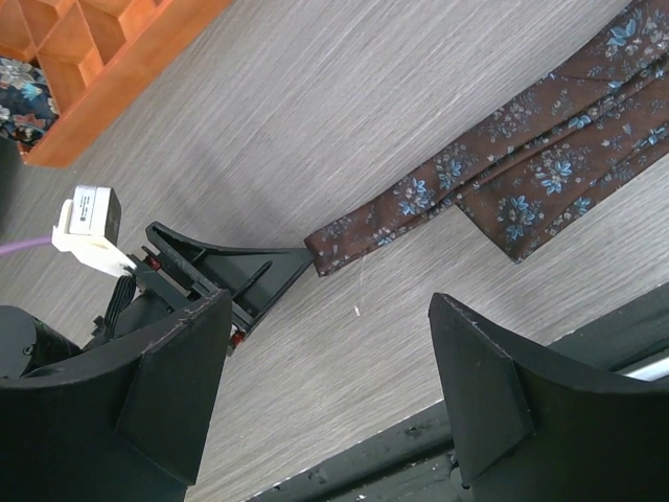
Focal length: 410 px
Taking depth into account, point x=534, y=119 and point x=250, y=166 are twenty-four centimetres apart.
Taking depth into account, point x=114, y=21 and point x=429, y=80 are thirty-five centimetres apart.
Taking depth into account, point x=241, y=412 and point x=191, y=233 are nineteen centimetres apart.
